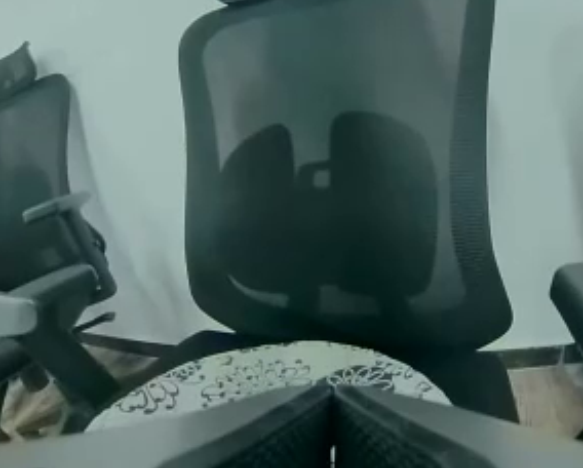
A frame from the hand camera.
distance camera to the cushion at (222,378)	35.9 centimetres
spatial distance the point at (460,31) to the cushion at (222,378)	51.3 centimetres
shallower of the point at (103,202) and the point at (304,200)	the point at (304,200)
